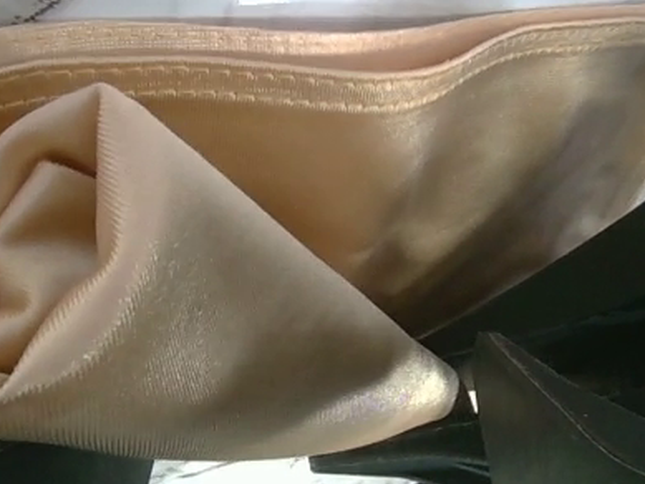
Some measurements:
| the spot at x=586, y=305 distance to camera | 14.9 cm |
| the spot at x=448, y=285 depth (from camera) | 19.9 cm |
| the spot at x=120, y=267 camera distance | 8.2 cm |
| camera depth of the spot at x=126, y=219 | 8.3 cm |
